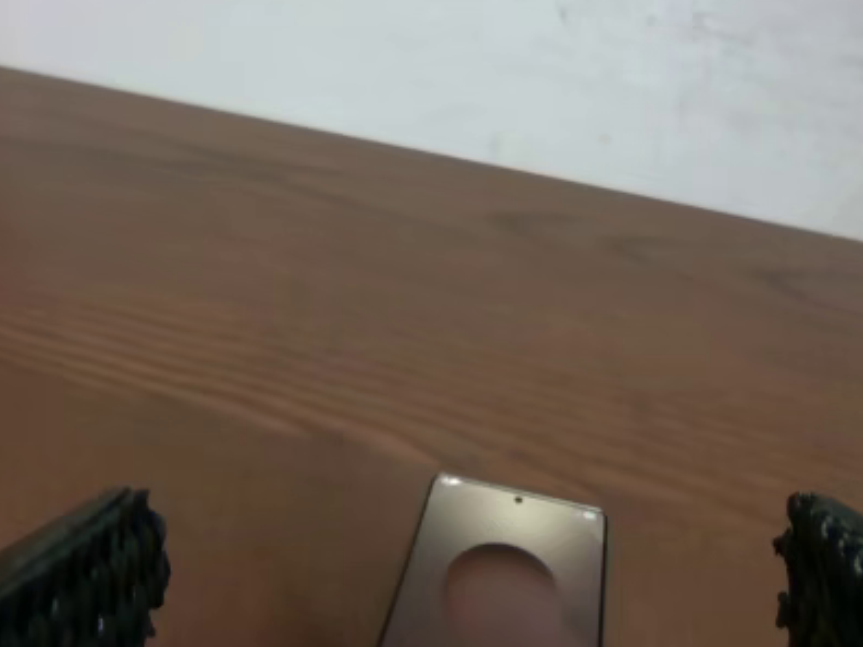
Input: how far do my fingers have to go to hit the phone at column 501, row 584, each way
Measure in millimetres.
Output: right by 6 mm, down by 155 mm, forward by 124 mm
